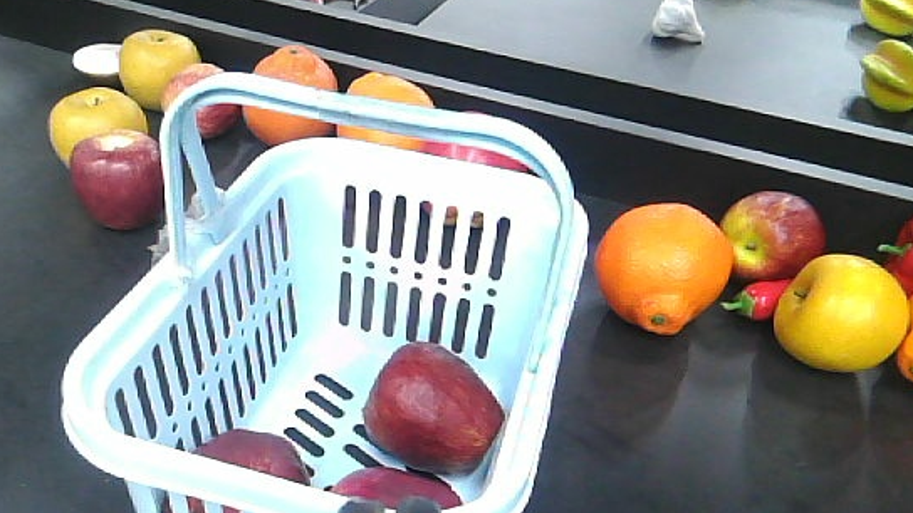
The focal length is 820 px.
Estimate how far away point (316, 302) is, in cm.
57.0
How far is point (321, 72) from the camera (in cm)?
77.8
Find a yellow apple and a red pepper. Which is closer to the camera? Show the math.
Yellow apple: pixel (96, 111), depth ≈ 71.0 cm
Red pepper: pixel (756, 304), depth ≈ 63.6 cm
Comparison: 63.6 < 71.0
Answer: red pepper
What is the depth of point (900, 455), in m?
0.550
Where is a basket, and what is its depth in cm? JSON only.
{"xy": [334, 255], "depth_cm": 54.7}
